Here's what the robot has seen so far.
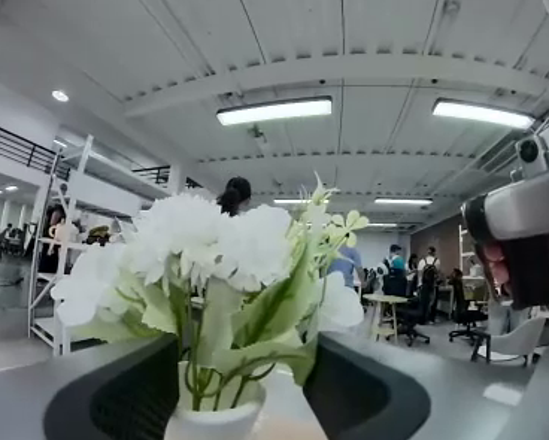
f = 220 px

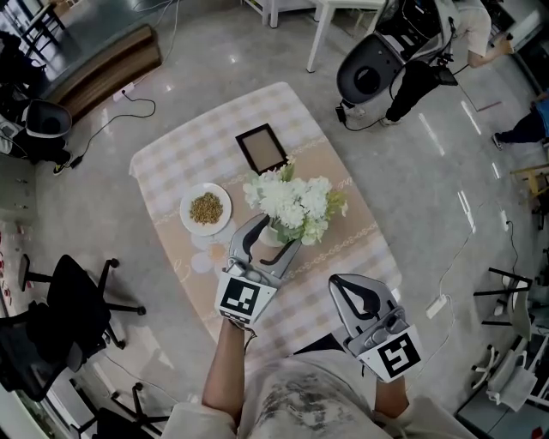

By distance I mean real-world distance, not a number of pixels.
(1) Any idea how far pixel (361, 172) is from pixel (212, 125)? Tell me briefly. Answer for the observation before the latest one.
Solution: Around 2.81 m.
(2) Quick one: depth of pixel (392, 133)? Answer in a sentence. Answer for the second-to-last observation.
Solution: Pixel (392, 133) sits about 2.91 m away.
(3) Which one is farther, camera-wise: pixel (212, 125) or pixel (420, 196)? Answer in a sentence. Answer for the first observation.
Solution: It's pixel (420, 196).
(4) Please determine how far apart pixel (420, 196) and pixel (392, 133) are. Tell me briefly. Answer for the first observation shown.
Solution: Best guess: 2.83 m.
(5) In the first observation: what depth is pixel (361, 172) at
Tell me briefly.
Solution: About 4.18 m.
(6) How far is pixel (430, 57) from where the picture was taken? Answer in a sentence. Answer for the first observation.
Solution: I'd estimate 1.62 m.
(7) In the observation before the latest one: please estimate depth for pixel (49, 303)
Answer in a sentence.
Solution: That's 1.69 m.
